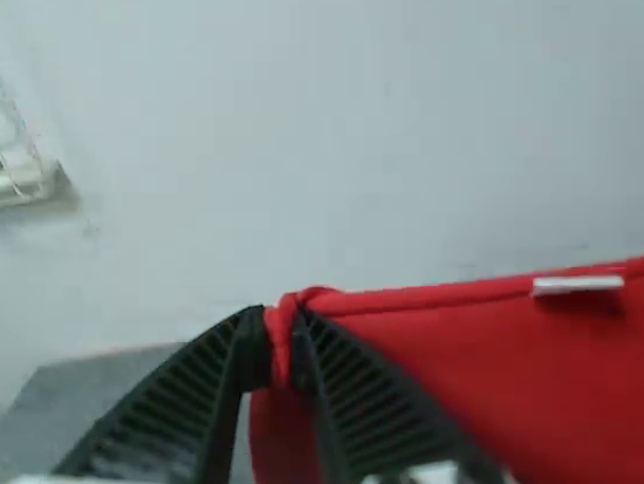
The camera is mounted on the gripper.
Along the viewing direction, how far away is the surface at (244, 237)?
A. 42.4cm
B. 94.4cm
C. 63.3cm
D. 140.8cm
C. 63.3cm
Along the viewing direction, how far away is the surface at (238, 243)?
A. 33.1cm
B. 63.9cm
B. 63.9cm
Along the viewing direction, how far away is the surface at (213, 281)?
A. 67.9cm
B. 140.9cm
A. 67.9cm
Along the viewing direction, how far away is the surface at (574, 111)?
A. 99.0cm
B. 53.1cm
B. 53.1cm
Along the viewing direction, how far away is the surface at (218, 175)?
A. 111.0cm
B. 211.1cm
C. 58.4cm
C. 58.4cm
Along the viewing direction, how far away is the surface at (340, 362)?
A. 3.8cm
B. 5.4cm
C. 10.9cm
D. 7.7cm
C. 10.9cm
